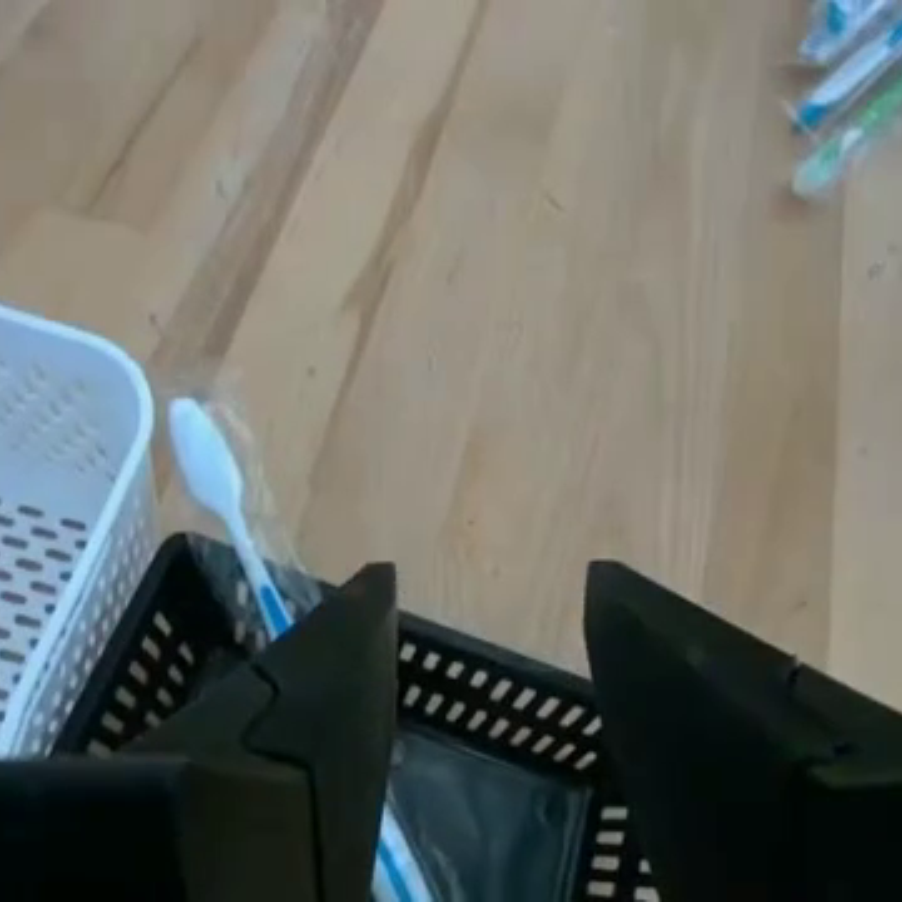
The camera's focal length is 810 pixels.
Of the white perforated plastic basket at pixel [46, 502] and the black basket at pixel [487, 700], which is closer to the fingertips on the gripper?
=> black basket
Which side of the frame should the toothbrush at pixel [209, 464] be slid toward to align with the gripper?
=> right
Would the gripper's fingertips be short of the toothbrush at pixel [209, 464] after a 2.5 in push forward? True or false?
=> true
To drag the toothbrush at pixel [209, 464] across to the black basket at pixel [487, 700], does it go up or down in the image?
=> down
